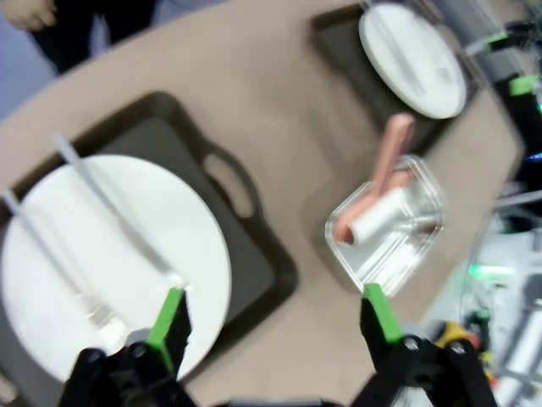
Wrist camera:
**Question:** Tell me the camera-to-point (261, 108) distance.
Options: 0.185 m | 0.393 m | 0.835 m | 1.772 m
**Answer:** 0.393 m

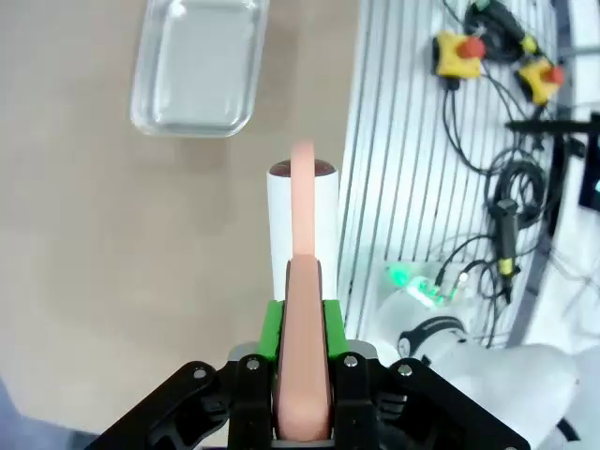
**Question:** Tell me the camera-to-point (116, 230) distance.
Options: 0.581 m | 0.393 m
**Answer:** 0.393 m

